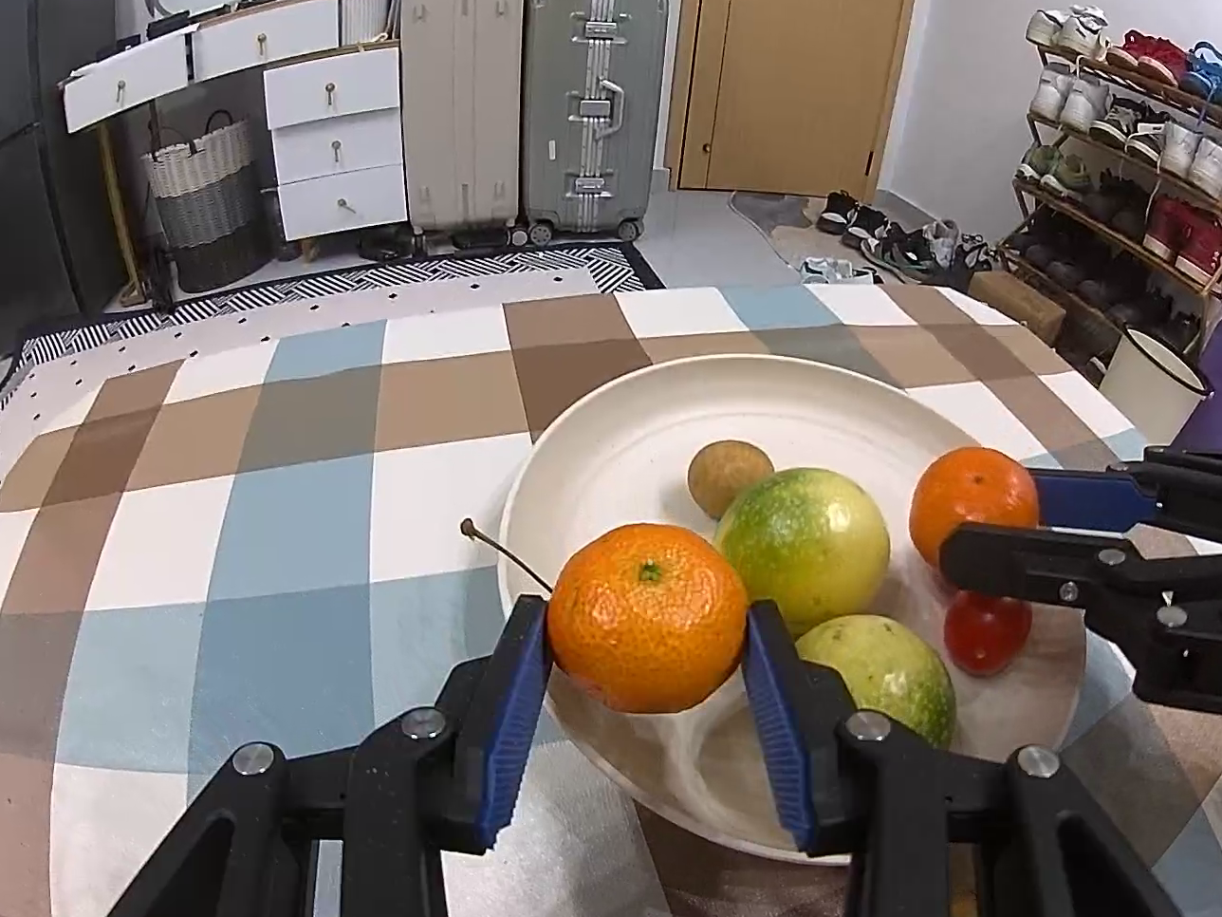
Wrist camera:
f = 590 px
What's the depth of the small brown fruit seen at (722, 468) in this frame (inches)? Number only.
8.8

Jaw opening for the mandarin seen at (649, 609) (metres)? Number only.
0.038

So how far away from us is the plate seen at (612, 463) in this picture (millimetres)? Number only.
243

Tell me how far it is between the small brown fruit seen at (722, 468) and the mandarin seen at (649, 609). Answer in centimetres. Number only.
12.6

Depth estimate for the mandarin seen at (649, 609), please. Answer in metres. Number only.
0.103

